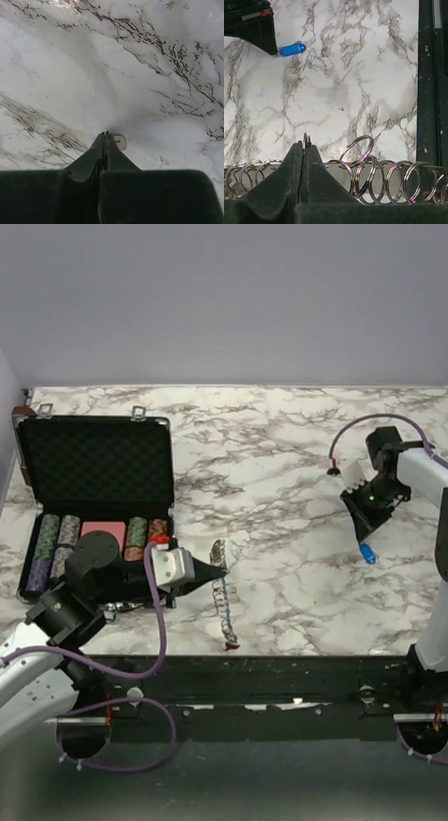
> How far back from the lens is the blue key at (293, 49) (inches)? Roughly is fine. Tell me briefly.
Its depth is about 20in.
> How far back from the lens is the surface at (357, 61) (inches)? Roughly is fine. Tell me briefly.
Its depth is about 19in.
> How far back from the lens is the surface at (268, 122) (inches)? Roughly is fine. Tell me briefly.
Its depth is about 17in.
